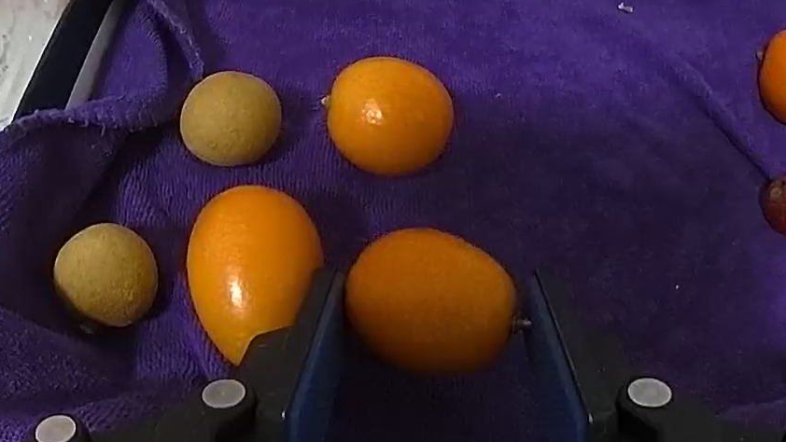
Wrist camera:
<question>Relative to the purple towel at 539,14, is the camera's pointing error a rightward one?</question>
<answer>No</answer>
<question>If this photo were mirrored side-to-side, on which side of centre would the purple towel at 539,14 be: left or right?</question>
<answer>Left</answer>
